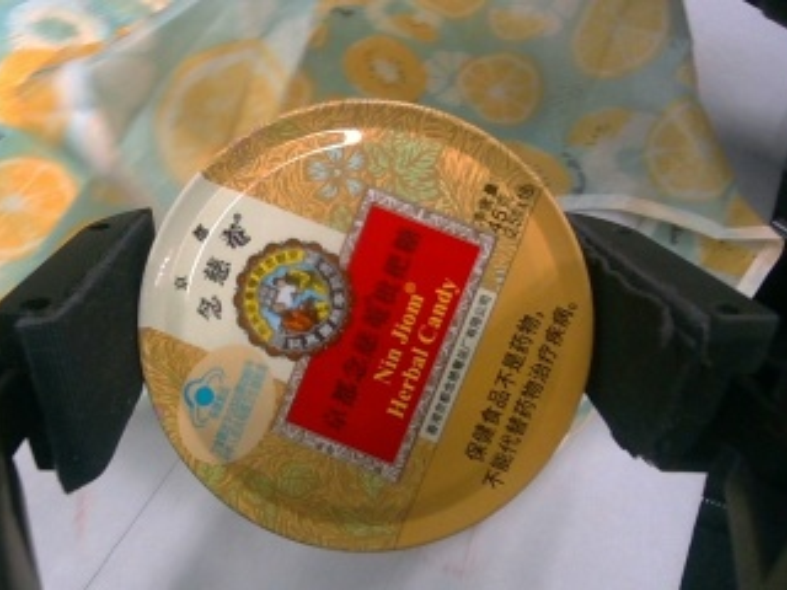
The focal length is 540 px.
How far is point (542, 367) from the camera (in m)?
0.076
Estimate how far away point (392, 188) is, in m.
0.075
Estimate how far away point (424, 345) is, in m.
0.076
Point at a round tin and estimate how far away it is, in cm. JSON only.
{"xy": [365, 301], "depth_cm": 7.6}
